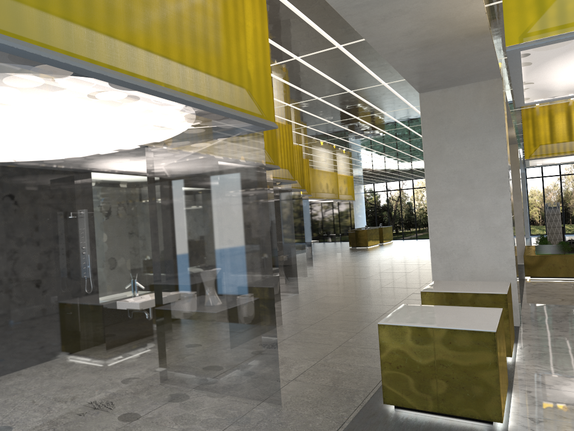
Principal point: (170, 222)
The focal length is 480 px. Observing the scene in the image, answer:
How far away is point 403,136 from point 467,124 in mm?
10506

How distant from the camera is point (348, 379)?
24.7 feet

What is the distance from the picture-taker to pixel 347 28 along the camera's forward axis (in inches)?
335

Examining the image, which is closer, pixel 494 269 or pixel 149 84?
pixel 149 84

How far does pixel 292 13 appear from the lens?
7.74 m

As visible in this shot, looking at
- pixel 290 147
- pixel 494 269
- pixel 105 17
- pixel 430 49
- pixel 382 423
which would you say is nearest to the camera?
pixel 105 17

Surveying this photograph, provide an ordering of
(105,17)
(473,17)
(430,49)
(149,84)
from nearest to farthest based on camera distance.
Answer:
(105,17), (149,84), (473,17), (430,49)

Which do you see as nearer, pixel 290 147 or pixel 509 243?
pixel 509 243

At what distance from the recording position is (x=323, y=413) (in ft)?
20.6

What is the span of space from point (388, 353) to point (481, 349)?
103 centimetres

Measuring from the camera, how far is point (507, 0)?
4.83 metres

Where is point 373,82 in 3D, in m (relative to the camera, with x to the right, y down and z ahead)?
(5.11, -3.52, 12.06)

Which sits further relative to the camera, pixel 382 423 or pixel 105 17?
pixel 382 423

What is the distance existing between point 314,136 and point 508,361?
1278cm

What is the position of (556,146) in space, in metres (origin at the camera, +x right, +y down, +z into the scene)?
(12.84, -2.53, 15.92)

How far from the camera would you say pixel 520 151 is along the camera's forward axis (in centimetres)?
2614

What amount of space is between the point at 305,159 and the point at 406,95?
12.5 m

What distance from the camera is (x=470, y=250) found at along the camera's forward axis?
35.3 ft

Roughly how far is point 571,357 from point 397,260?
1956cm

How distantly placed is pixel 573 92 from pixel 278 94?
658 centimetres

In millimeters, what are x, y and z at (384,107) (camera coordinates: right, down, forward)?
(6674, -3584, 14886)

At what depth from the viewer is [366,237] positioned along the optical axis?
39.3 metres

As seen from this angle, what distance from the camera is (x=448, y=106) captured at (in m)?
10.9
